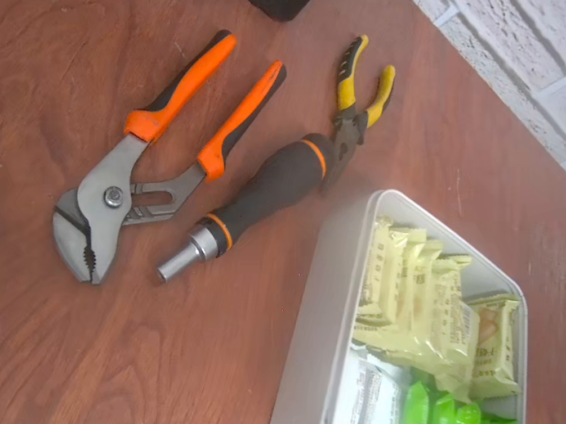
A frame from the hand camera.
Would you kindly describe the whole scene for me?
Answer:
Several hand tools lie on a reddish-brown surface: pliers with orange and black handles, a dark screwdriver-like handle with orange rings, and smaller pliers with yellow and black handles. Beside them is an open pale container holding wrapped packets in pale yellow, white and green. A white brick wall shows in the upper right corner.
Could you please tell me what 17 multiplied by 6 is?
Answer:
17 multiplied by 6 is 102.
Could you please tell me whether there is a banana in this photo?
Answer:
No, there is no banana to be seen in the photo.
Which is nearer to us in this shot, pixel (108, 241) or the box at (308, 357)?
Answer:
Pixel (108, 241).
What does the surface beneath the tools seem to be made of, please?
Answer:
Wood, or something wood-grained
